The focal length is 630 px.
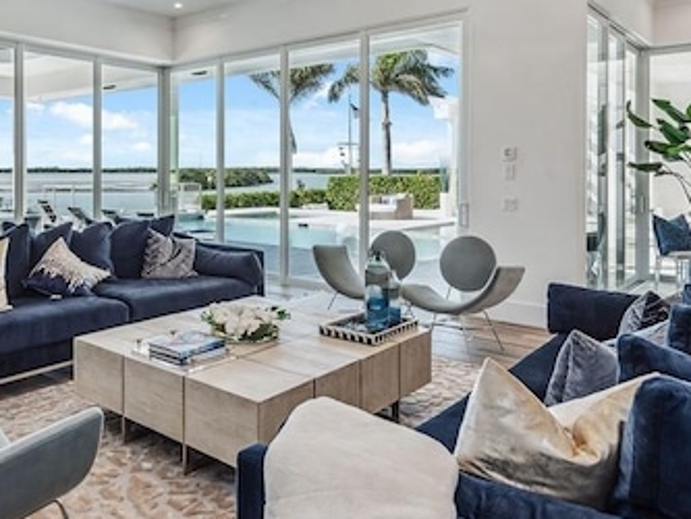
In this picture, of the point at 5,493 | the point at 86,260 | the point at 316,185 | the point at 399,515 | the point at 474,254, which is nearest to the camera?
the point at 399,515

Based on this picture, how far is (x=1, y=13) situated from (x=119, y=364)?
487cm

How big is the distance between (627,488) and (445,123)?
5349mm

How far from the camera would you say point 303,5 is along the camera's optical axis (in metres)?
6.78

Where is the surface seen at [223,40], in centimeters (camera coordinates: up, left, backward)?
(277, 155, -751)

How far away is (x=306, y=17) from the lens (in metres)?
6.80

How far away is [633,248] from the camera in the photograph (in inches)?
326

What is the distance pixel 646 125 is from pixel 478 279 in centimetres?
274

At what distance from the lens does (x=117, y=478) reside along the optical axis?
274 centimetres

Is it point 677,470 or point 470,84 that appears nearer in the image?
point 677,470

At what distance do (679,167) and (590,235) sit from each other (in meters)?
3.63

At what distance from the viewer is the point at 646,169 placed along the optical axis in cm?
703

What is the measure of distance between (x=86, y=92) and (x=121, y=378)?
5352mm

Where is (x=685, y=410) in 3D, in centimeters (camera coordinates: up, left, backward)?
(-24, -56, -121)

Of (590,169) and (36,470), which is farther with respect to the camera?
(590,169)

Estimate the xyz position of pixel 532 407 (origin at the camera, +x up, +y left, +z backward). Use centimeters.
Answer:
(-30, -37, -143)

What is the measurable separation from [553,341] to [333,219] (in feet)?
13.9

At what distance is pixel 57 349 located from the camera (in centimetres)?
384

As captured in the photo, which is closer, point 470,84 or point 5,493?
point 5,493

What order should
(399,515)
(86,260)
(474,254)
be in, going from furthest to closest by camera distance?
(474,254) > (86,260) > (399,515)

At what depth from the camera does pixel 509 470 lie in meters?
1.41

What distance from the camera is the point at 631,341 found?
5.03 feet

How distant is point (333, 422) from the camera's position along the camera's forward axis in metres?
1.50
